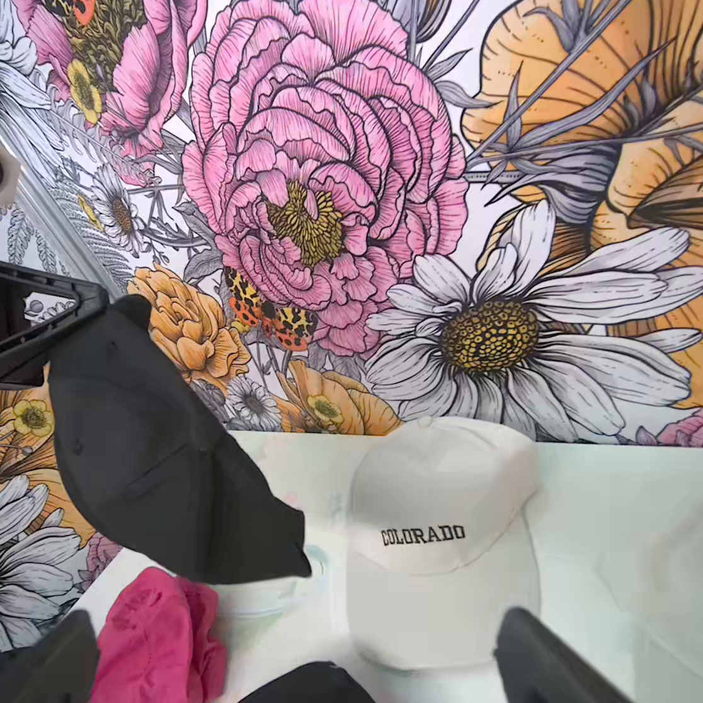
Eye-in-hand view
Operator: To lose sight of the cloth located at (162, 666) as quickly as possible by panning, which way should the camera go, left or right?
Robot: Right
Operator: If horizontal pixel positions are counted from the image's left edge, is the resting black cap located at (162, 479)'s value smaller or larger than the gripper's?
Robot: Smaller
